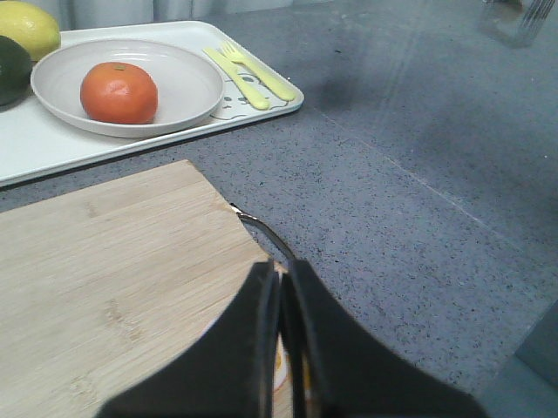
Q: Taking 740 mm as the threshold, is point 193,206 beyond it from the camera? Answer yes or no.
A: No
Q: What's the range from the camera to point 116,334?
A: 262 mm
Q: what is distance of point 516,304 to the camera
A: 350 mm
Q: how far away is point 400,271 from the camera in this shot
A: 356 mm
